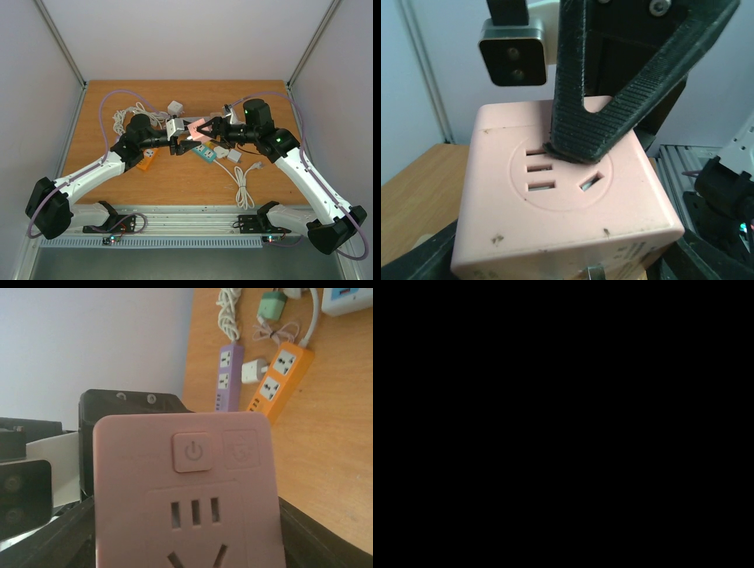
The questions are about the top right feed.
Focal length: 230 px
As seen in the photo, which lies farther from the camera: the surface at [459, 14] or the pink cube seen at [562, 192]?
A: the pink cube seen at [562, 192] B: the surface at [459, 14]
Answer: B
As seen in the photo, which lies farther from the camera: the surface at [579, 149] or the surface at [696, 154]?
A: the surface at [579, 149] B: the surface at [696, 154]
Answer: B
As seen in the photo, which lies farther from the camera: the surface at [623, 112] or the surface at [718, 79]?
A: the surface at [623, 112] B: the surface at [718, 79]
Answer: B
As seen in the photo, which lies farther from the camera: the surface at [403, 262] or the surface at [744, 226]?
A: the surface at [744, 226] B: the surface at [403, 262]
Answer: A
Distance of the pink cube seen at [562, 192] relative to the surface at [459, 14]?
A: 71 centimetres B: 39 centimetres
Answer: A
